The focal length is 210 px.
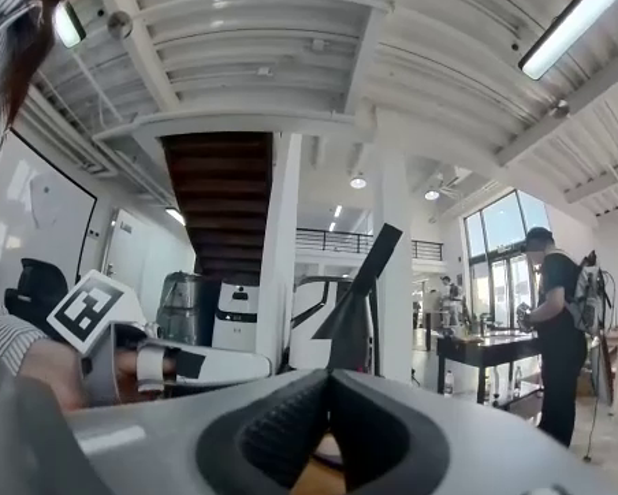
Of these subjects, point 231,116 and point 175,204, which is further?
point 175,204

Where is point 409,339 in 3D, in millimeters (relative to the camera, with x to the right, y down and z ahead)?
(653, 599, 1169)

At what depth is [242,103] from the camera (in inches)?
66.24

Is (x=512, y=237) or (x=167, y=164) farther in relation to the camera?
(x=512, y=237)

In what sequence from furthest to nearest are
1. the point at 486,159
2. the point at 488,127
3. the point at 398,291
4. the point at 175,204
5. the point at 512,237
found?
1. the point at 512,237
2. the point at 175,204
3. the point at 486,159
4. the point at 488,127
5. the point at 398,291

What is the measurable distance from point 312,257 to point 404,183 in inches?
215.74

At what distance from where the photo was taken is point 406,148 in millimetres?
1842

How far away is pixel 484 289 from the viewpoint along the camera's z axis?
5559 mm

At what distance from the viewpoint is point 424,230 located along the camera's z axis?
716.3 cm

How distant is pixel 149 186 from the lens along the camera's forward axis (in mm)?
2867

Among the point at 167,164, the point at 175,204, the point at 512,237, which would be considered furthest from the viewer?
the point at 512,237

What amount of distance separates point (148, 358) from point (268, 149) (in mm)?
2396

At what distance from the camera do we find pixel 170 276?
2.25m

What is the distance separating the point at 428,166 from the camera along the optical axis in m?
5.70

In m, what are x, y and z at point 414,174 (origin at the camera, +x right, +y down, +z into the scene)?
(3.431, -2.489, 6.176)

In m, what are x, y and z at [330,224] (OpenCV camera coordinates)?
(0.760, -0.825, 7.465)

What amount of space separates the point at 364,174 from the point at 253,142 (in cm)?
570.2

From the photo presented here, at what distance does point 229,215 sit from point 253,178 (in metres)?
0.66

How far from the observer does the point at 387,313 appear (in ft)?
3.99

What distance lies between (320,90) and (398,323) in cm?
207.6

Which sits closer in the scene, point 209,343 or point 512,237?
point 209,343

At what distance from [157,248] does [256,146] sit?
10.321 ft

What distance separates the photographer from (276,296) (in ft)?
5.65
